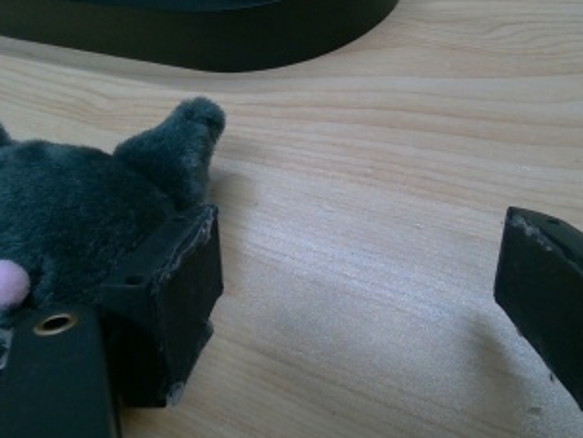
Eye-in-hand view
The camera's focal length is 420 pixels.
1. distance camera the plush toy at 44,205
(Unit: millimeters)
98mm.
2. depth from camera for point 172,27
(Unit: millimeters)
186mm.
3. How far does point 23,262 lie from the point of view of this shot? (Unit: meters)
0.092m.
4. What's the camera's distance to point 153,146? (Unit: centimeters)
12.6cm.
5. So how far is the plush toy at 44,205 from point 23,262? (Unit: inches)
0.5in.
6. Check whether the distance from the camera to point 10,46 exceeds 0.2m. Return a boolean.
True
